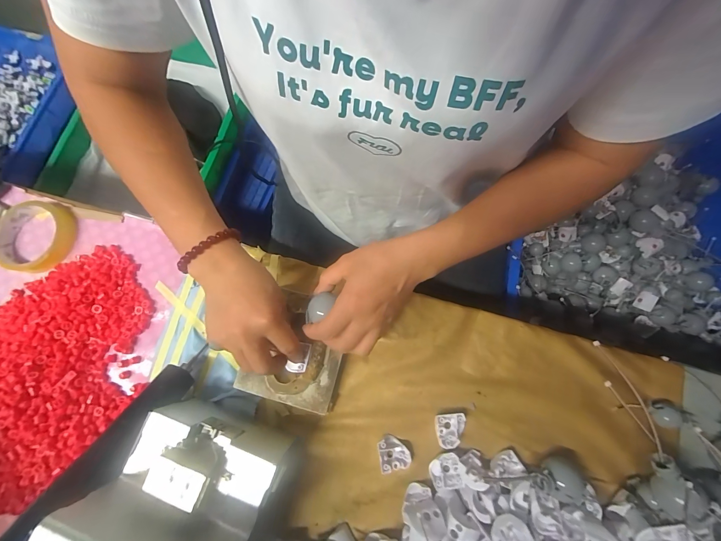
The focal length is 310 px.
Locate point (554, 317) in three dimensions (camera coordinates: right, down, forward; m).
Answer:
(0.338, 0.082, 0.534)

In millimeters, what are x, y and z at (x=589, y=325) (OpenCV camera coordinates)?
(418, 100, 558)

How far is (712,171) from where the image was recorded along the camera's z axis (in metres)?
0.605

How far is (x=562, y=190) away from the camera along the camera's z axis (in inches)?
10.04

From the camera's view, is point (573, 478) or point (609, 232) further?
point (609, 232)

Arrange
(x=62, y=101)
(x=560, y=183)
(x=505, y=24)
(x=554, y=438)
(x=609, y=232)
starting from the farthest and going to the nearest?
(x=62, y=101) → (x=609, y=232) → (x=554, y=438) → (x=560, y=183) → (x=505, y=24)

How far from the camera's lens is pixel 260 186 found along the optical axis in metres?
0.816

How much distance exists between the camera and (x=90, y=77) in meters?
0.252

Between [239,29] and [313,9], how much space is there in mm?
48

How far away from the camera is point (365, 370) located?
343mm

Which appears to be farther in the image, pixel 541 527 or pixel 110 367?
pixel 110 367

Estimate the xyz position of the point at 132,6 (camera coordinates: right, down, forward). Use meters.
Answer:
(-0.148, -0.172, 0.199)

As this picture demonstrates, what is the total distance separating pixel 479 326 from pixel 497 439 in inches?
4.73

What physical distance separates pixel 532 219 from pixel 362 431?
27.3 cm

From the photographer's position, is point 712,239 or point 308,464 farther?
point 712,239

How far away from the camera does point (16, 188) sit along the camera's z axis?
418 mm

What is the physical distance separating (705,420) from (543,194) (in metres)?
0.321

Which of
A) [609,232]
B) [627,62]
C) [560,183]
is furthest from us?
[609,232]

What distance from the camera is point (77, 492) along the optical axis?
0.824 ft

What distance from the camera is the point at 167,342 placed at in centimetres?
36.2

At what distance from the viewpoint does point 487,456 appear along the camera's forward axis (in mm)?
323

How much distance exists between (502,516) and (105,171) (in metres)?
1.033

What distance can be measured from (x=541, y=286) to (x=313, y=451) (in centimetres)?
47.6
